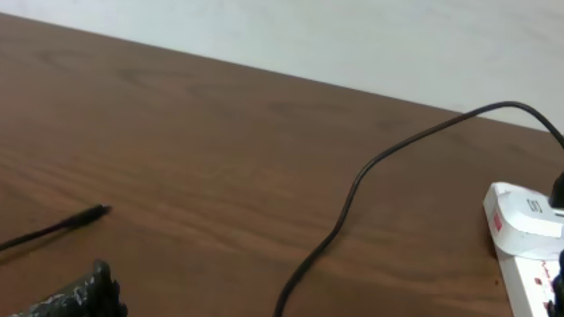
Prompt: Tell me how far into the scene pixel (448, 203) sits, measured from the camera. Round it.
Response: 41 cm

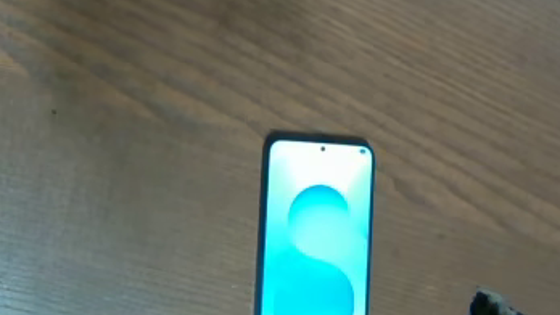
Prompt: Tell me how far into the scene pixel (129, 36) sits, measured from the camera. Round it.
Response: 29 cm

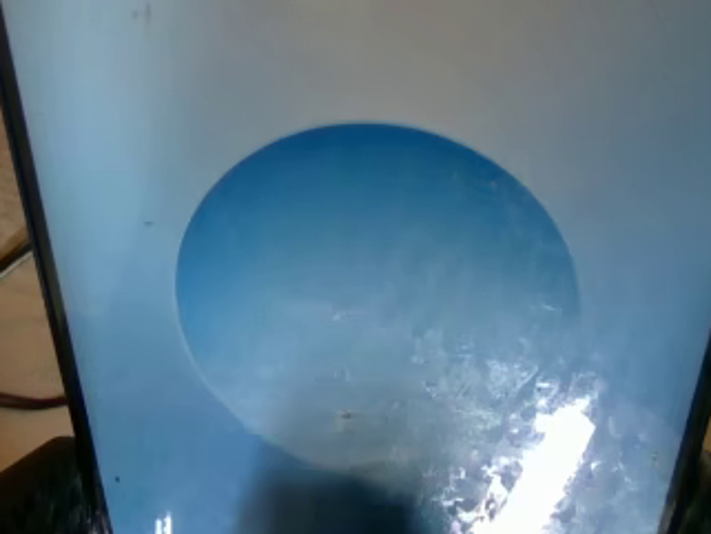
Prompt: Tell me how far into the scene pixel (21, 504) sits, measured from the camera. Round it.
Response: 8 cm

